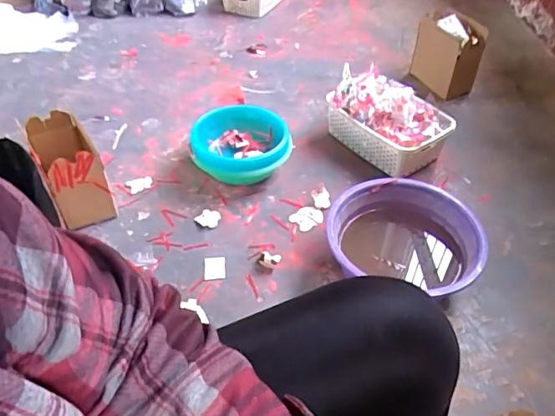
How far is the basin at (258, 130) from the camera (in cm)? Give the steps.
Edges: (188, 144), (293, 144)
Actual size ≈ 24.8 cm
Size in pixels = 293 - 188 = 105 px
Focal length ≈ 480 px
Depth = focal length * actual size / size in pixels = 480 * 24.8 / 105 = 113.4 cm
